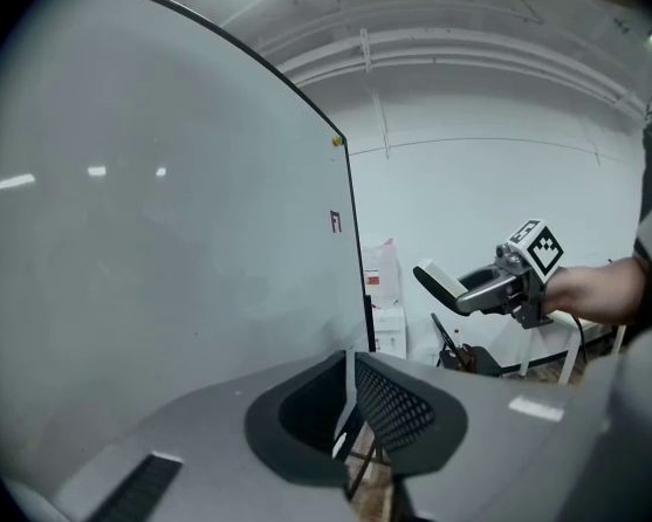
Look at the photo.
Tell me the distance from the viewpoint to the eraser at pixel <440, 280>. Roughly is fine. About 0.23 m
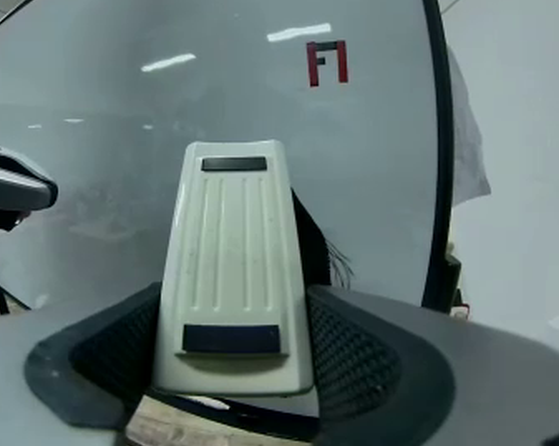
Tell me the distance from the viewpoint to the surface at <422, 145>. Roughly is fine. About 0.28 m
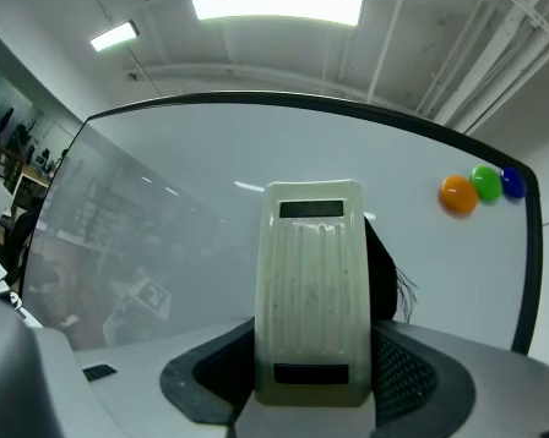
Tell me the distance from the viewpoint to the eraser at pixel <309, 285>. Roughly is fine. About 0.08 m
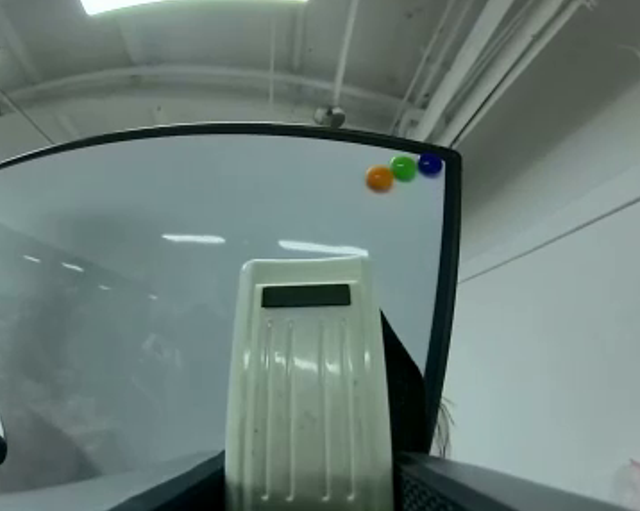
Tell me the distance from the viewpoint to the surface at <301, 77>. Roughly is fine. About 2.13 m
